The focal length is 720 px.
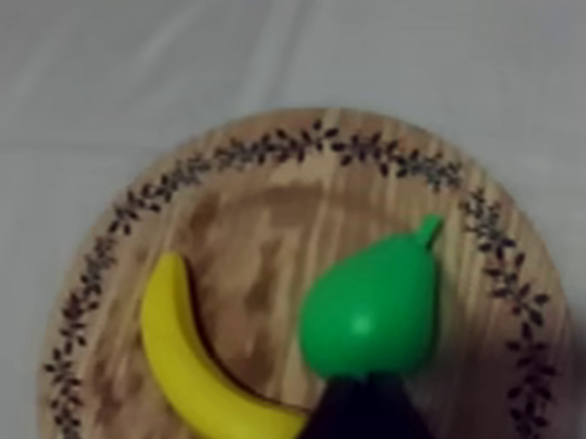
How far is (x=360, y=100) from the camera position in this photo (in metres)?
0.416

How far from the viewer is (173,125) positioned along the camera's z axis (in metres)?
0.456

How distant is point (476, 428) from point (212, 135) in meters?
0.230

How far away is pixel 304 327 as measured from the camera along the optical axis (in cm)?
32.4

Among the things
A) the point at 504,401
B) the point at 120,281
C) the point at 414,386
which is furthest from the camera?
the point at 120,281

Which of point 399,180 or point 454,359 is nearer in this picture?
point 454,359

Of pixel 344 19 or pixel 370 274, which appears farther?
pixel 344 19

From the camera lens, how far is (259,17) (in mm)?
467

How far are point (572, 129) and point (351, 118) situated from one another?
0.402ft

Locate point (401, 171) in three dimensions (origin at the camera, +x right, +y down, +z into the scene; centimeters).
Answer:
(5.8, -2.6, 37.7)

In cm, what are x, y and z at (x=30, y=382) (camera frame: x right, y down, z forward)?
(-16.9, 10.2, 42.6)

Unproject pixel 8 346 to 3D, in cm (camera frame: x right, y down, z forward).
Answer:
(-19.0, 8.2, 44.2)

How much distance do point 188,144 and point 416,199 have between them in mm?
147

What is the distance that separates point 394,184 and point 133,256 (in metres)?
0.161

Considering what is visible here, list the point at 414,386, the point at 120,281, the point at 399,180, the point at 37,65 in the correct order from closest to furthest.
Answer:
the point at 414,386 < the point at 399,180 < the point at 120,281 < the point at 37,65

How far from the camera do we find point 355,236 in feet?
1.246

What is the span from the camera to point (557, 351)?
31.2cm

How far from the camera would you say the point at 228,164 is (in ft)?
1.375

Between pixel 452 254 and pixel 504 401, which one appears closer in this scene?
pixel 504 401

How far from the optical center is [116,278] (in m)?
0.421

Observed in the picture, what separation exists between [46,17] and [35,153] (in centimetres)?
13.0

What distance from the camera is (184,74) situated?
0.469 m

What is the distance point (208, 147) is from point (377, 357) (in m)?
0.178
